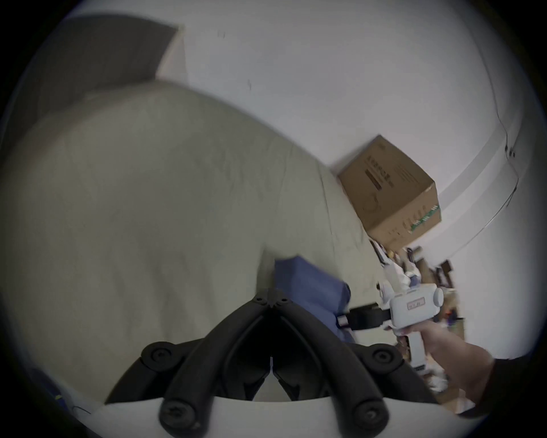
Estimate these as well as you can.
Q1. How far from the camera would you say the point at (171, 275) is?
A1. 0.166m

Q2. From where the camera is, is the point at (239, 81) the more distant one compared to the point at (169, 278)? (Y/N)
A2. Y

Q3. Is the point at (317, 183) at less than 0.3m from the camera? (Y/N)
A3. N

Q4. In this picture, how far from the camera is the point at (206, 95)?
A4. 0.634m

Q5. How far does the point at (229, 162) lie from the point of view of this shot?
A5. 0.374m

